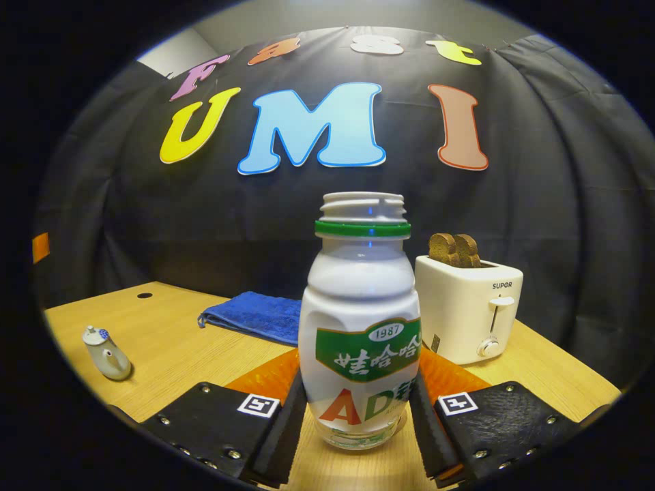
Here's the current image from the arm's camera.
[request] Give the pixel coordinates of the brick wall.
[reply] I can't find the brick wall in this picture.
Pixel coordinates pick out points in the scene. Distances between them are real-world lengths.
[request] Report the point-to-point distance between pixel (295, 273) and pixel (203, 179). Answer in a sentence.
[reply] It comes to 40.0 centimetres.
[request] How far off is pixel (172, 285) from the blue towel located at (253, 315)? Tell me briefly.
[reply] Somewhere around 42.8 centimetres.
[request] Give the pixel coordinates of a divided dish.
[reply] I can't answer that: there isn't a divided dish in the photo.
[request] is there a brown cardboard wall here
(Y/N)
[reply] N
[request] Give a pixel on a toaster, and its distance along the optical axis in centimetres.
[reply] (468, 307), 21.5 centimetres
[request] Estimate the true distance between pixel (312, 310) and pixel (467, 239). Tell me briefly.
[reply] 30.9 centimetres
